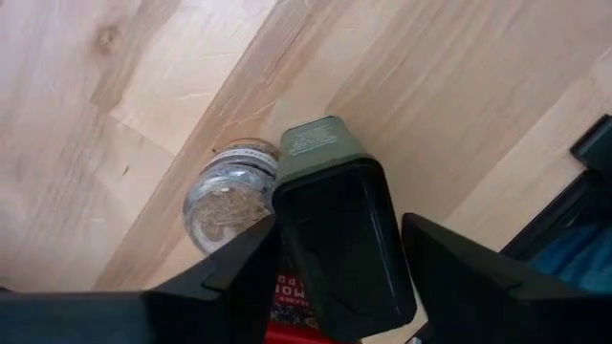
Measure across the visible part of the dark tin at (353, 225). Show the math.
True span ≈ 3.2 cm
Endpoints: (283, 243), (394, 215)
Span in the image = √((394 − 283)² + (243 − 215)²) = 114 px
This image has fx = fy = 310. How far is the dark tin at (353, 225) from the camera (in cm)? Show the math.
Depth = focal length × true span / span in the image = 310 × 3.2 / 114 = 8.7 cm
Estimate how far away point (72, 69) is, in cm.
14.5
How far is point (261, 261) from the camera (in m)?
0.080
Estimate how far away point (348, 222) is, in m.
0.084
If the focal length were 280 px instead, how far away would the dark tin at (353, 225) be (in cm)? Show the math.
Depth = focal length × true span / span in the image = 280 × 3.2 / 114 = 7.9 cm
